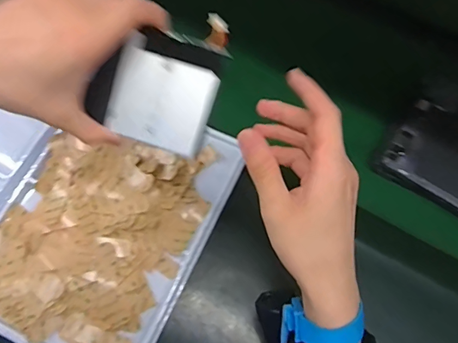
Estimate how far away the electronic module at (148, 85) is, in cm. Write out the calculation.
Edges: (213, 13), (169, 152)
True size ≈ 11.7 cm
Apparent size = √((213 - 169)² + (152 - 13)²) = 146 px
Focal length ≈ 430 px
Depth = focal length · true size / apparent size = 430 · 11.7 / 146 = 34.5 cm
